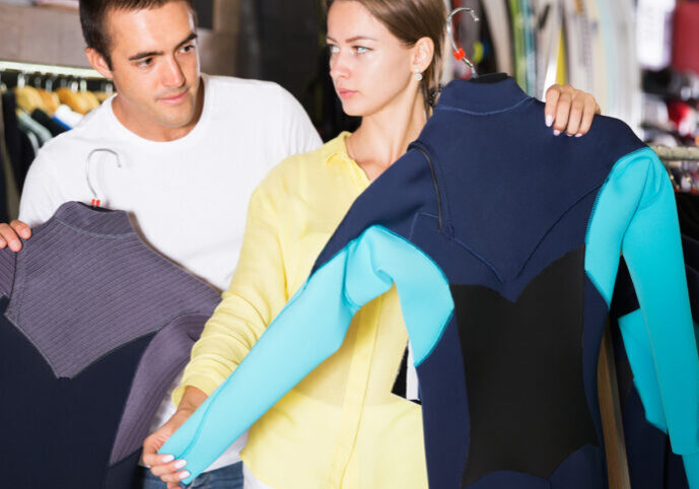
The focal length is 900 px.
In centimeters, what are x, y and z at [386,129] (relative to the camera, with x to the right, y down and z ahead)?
(6, -19, 152)

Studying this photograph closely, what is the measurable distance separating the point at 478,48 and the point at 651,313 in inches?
83.6

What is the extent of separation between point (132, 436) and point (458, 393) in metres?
0.62

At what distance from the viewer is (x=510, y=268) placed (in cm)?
132

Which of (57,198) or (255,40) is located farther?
(255,40)

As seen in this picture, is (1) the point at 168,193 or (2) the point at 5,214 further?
(2) the point at 5,214

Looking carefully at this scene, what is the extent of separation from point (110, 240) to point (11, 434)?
14.9 inches

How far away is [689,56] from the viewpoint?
5.61m

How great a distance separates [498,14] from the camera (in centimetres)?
346

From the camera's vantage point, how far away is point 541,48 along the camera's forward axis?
3683mm

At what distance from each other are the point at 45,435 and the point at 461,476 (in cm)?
75

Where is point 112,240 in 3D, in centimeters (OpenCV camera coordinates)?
(-43, -1, 161)

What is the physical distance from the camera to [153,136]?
1.76 metres

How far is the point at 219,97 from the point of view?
1.84 meters

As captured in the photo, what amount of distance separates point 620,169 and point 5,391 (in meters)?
1.09

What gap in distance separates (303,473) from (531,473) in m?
0.34

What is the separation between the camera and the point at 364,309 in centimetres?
142

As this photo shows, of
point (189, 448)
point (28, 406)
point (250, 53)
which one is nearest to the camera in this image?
point (189, 448)

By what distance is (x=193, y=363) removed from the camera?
1383 millimetres

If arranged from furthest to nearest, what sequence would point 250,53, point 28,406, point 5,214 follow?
point 250,53
point 5,214
point 28,406

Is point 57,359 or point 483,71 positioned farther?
point 483,71

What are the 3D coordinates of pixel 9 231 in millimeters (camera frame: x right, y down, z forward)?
(-607, -23, 1593)

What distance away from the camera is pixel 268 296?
1449 mm
